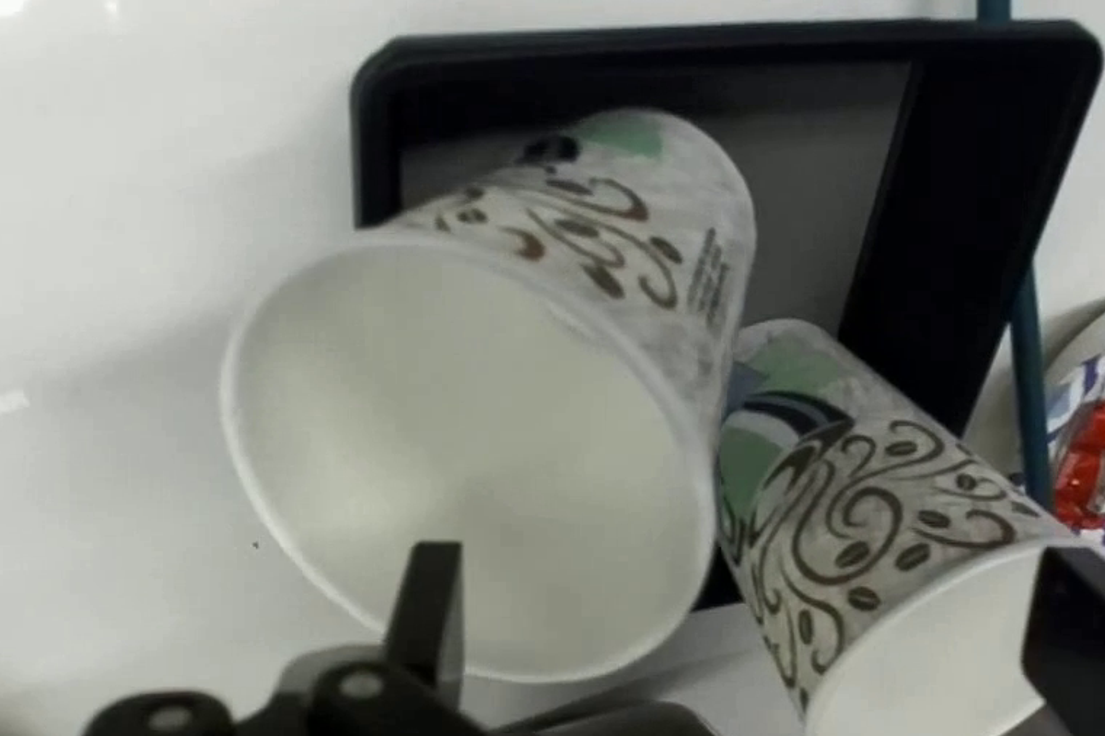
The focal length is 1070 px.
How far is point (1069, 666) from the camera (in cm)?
14.9
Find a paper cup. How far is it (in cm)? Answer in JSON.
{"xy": [473, 383], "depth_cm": 18.1}
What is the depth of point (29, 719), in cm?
33.2
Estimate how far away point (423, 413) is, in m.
0.195
